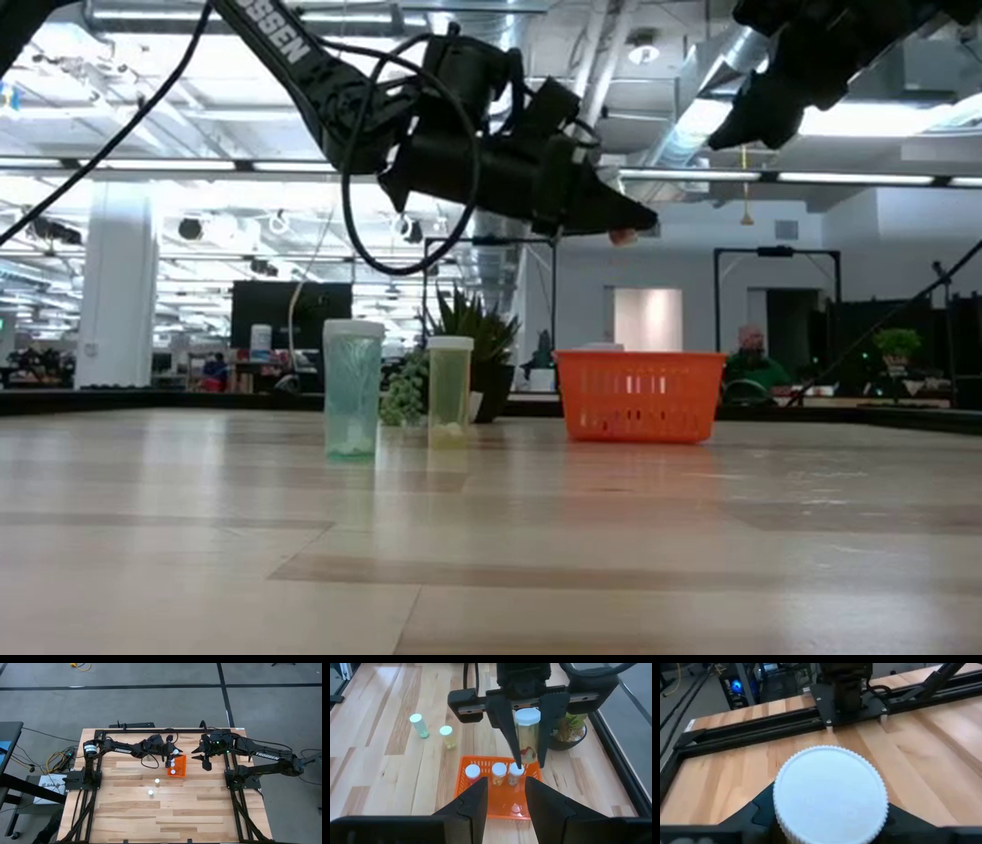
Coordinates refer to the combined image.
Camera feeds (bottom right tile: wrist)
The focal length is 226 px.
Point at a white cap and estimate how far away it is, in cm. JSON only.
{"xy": [831, 799], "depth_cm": 5.0}
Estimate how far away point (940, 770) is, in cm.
31.1
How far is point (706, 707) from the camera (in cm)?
290.2
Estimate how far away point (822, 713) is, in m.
0.46
